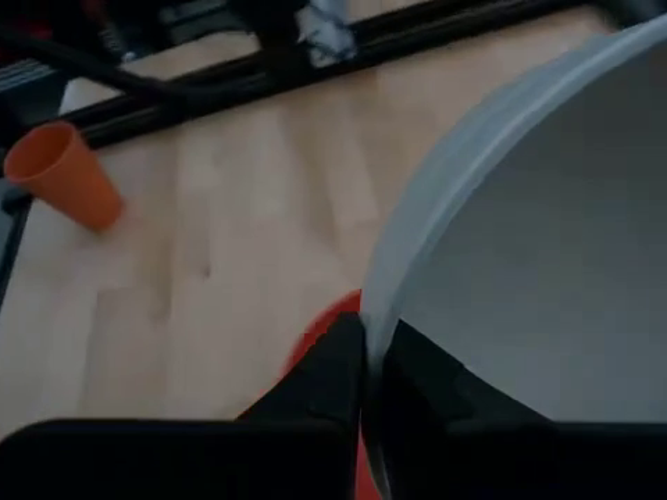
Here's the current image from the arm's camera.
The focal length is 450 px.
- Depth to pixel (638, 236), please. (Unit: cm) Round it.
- Looks like 13 centimetres.
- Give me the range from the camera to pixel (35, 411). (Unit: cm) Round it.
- Looks like 39 centimetres.
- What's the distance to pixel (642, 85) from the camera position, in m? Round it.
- That's 0.11 metres.
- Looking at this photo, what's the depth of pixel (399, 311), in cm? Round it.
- 8 centimetres or so.
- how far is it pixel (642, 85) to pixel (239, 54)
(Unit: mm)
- I get 596 millimetres.
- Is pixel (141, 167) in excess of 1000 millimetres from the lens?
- No
